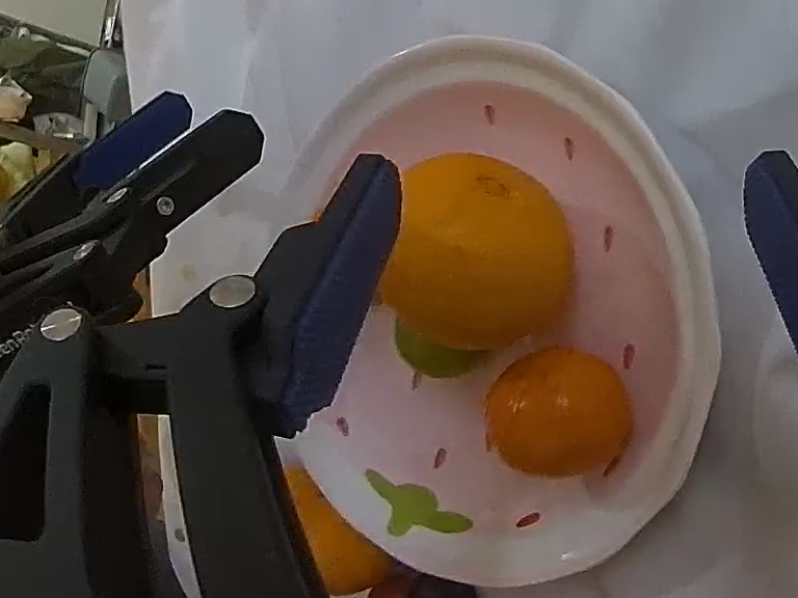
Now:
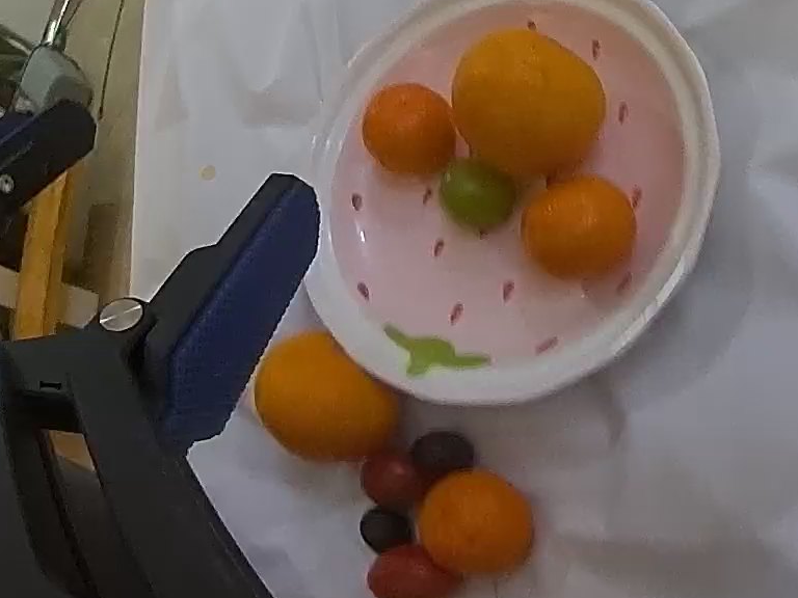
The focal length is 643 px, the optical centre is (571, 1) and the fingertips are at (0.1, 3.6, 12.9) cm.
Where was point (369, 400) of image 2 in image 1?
[357, 550]
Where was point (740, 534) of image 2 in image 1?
out of view
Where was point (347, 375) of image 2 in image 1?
[333, 522]
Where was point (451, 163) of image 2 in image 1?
[403, 306]
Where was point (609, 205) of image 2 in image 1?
[588, 378]
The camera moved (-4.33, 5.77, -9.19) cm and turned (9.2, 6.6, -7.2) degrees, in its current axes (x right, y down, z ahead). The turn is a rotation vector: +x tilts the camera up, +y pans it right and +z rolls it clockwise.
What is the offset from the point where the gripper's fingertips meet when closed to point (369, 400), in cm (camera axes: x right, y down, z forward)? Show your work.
In image 1: (357, 550)
Lens distortion: too large to triangulate
Depth by eye ≈ 21.0 cm
Right of the camera ≈ -8.0 cm
Down from the camera ≈ 15.9 cm
From the fingertips = (right, down, depth) − fingertips = (-8.0, 15.9, 21.0) − (0.1, 3.6, 12.9) = (-8.1, 12.3, 8.1) cm
Would closing now pinch that exact spot? no
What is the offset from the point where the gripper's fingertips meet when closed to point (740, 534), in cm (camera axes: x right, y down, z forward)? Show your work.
In image 1: out of view, so can't triangulate
Depth by eye ≈ 14.1 cm
Right of the camera ≈ 5.2 cm
Down from the camera ≈ 16.4 cm
From the fingertips = (right, down, depth) − fingertips = (5.2, 16.4, 14.1) − (0.1, 3.6, 12.9) = (5.1, 12.8, 1.2) cm
Would closing now pinch that exact spot? no
